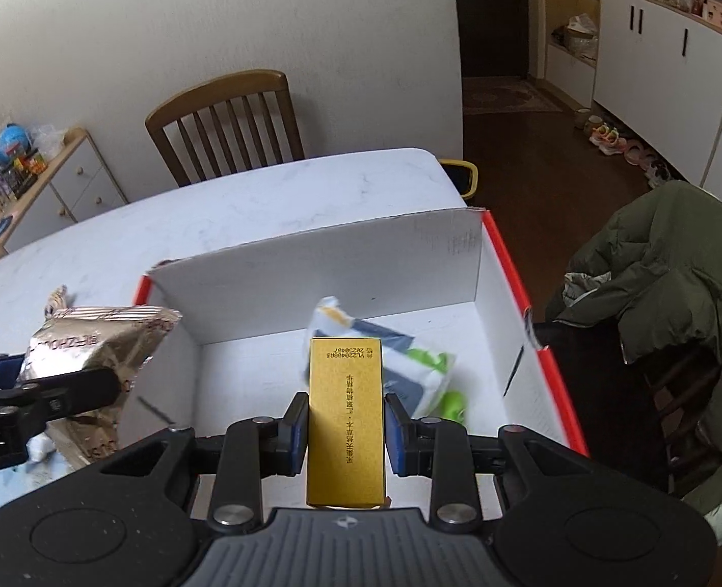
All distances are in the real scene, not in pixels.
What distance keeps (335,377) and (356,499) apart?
0.045 meters

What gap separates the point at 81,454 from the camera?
0.135 meters

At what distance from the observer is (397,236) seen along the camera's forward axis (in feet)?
0.940

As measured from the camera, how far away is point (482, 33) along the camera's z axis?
7.272ft

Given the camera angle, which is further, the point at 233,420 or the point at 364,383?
the point at 233,420

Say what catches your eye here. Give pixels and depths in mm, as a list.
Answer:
- white-and-green packets (415,369): 258 mm
- slim yellow carton (344,424): 129 mm
- red-edged cardboard box (517,297): 222 mm

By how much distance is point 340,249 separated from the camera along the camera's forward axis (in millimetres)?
291

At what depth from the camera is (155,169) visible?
3.937 ft

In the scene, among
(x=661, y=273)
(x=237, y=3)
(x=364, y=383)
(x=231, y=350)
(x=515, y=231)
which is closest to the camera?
(x=364, y=383)

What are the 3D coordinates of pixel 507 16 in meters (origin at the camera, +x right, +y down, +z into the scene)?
(1.093, -2.048, 2.109)

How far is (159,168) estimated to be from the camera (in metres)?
1.203

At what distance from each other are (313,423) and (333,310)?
0.148m

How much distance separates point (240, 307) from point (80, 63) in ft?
4.027

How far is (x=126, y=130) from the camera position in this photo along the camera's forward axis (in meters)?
1.059

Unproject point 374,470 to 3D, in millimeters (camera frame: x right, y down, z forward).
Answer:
(5, 61, 121)

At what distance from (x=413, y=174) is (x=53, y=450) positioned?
572 mm

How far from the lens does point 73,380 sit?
123 mm

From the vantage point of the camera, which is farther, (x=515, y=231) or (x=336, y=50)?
(x=515, y=231)
